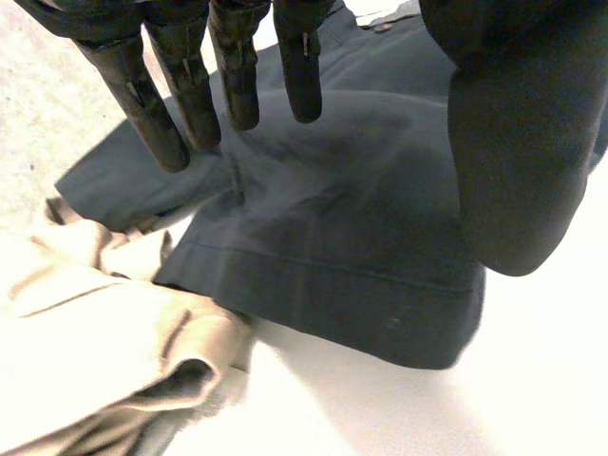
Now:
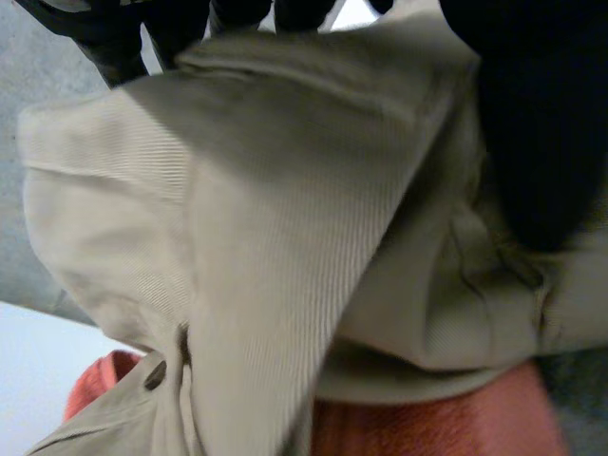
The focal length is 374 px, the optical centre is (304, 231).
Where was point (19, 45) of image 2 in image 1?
out of view
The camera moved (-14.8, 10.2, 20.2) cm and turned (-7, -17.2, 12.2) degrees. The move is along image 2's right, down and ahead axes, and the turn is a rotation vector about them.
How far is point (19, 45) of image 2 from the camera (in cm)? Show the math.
In image 1: out of view, so can't triangulate
Depth ≈ 36.6 cm
